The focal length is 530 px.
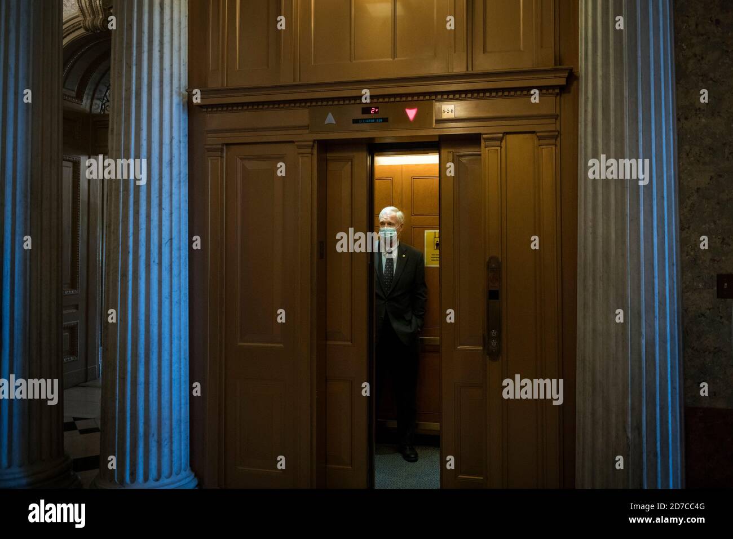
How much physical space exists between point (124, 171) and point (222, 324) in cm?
109

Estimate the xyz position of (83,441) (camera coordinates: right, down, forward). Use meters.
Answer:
(-2.61, 1.59, 4.87)

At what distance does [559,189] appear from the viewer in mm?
2947

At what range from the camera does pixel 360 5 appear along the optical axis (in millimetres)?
3191

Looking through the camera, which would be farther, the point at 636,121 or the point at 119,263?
the point at 119,263

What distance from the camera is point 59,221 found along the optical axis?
10.9 feet

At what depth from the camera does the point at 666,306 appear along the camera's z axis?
242cm

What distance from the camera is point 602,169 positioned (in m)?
2.60

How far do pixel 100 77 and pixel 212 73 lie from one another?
4468 millimetres

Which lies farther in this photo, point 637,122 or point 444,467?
point 444,467

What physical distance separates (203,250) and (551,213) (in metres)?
2.13

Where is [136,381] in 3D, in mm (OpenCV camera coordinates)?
(-1345, 655, 3086)

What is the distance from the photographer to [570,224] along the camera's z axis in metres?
2.94

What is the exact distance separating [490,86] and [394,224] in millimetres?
1510

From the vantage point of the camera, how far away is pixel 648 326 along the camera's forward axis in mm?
2438

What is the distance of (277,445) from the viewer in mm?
3301

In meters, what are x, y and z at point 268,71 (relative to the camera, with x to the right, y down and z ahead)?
(-0.61, -1.24, 3.30)

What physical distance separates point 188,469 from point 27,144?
86.9 inches

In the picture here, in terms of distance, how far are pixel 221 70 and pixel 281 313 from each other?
159 cm

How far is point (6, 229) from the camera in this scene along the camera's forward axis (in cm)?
311

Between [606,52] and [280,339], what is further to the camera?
[280,339]
